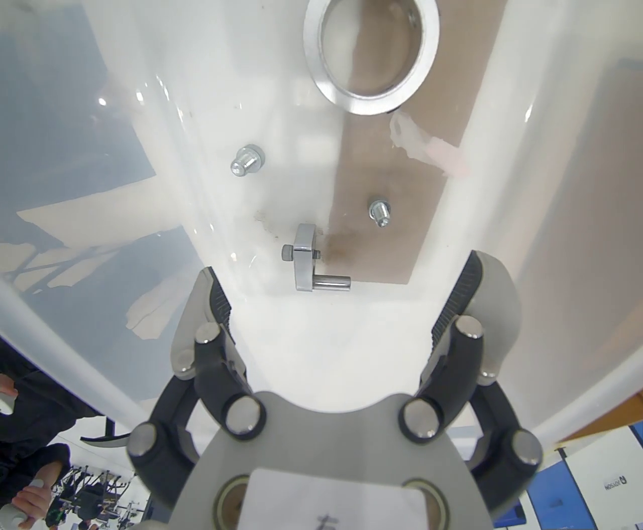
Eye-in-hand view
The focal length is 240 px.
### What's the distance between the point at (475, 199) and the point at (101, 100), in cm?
They're about 20.1 centimetres apart.

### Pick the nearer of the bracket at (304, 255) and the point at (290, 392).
The bracket at (304, 255) is nearer the lens.

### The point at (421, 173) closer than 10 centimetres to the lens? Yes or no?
No.

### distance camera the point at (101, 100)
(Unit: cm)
The point at (101, 100) sits about 10.1 centimetres away.

